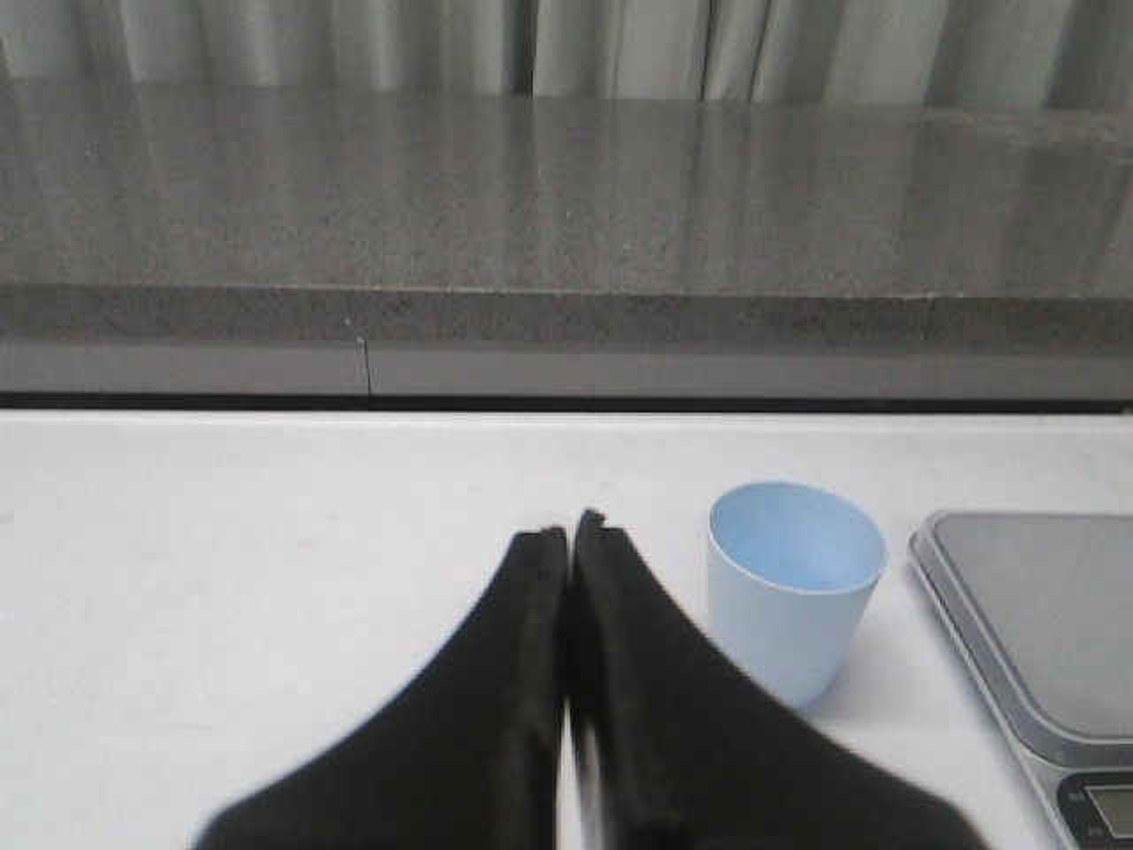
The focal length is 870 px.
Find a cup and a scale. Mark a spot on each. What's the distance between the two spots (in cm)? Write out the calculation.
Cup: pixel (797, 558), depth: about 42.1 cm
Scale: pixel (1029, 588), depth: about 41.9 cm
Difference in the image plane: about 11.1 cm
Depth difference = 42.1 - 41.9 = 0.2 cm
Total distance = sqrt(difference in the image plane^2 + depth difference^2) = sqrt(11.1^2 + 0.2^2) = 11.1 cm
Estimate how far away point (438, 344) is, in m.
0.58
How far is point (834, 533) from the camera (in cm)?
40.5
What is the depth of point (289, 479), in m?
0.53
